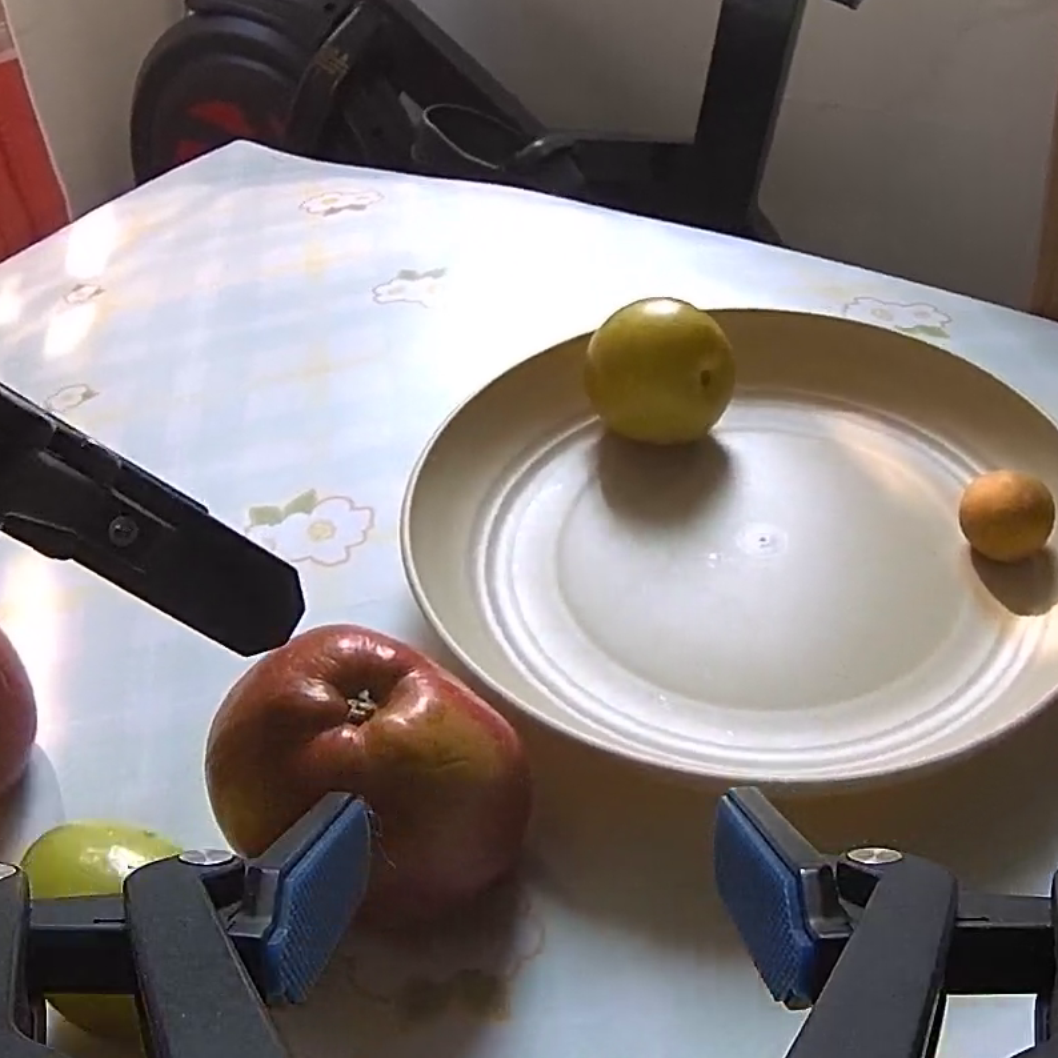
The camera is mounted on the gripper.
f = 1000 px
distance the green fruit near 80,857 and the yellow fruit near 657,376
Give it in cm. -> 20.6
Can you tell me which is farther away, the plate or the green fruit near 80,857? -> plate
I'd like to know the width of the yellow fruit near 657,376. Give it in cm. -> 4.6
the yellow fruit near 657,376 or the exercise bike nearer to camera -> yellow fruit
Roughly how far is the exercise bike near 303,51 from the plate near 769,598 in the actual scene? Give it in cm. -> 88.3
